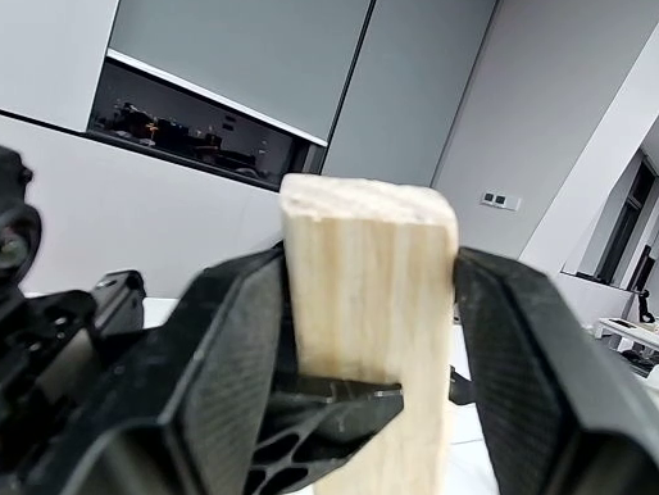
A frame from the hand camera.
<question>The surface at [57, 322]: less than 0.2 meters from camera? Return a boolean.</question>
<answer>True</answer>
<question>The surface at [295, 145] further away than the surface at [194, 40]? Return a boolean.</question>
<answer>True</answer>
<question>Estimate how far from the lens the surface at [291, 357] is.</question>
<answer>About 0.109 meters</answer>
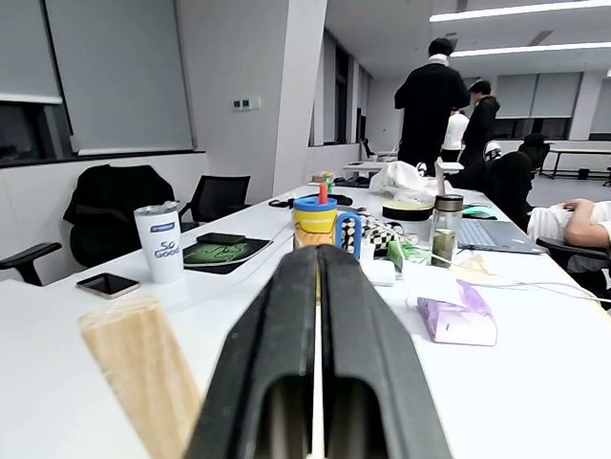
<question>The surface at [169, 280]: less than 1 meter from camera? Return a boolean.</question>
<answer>True</answer>
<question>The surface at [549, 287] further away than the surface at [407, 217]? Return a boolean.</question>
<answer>False</answer>
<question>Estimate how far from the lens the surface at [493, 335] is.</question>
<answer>About 0.459 meters</answer>
